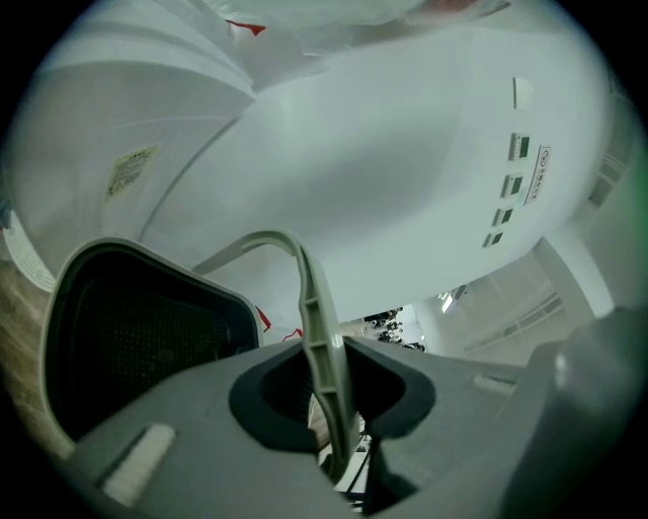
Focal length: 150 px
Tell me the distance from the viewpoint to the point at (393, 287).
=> Maybe 0.646 m.
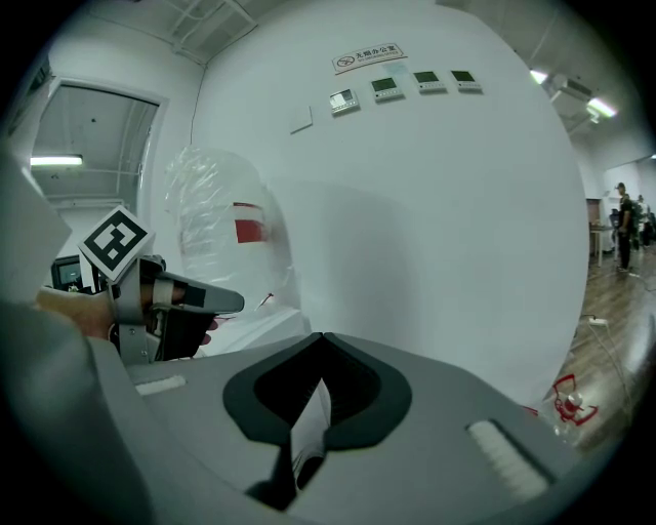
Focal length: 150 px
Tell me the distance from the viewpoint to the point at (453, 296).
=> Maybe 0.314 m.
